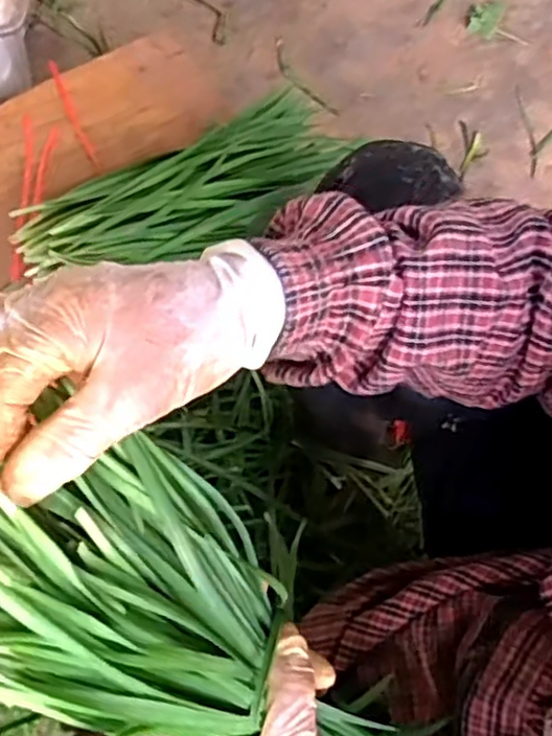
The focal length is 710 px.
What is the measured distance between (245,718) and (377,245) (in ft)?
0.787

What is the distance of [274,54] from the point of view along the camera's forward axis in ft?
3.542

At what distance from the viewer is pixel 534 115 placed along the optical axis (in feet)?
3.543

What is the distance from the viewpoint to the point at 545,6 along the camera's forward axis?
1139 mm

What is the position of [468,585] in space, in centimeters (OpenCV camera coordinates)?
(13.0, 14.7, 49.0)

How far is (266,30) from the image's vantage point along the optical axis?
1.094 meters

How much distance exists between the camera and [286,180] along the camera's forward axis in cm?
70.1

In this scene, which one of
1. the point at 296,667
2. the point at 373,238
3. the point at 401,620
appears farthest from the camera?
the point at 401,620

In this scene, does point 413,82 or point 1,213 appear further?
point 413,82

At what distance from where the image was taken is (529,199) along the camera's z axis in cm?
107.7

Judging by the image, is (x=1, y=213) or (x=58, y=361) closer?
(x=58, y=361)

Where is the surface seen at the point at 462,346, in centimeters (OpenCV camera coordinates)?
(9.4, -1.1, 36.0)

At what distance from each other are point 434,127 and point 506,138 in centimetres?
11.0

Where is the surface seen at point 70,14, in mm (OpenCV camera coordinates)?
(-323, -556, 1079)

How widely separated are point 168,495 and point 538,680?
250 millimetres

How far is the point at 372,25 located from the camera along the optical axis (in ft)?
3.655

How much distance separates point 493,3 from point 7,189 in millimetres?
862

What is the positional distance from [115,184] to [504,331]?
453 mm

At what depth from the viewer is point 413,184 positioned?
51.0 cm

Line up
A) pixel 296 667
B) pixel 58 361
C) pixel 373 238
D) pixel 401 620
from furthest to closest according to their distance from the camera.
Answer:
pixel 401 620
pixel 296 667
pixel 373 238
pixel 58 361

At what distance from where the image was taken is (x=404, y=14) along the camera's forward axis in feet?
3.691

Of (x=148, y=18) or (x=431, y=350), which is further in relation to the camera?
(x=148, y=18)

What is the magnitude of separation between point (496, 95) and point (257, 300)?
0.930 metres
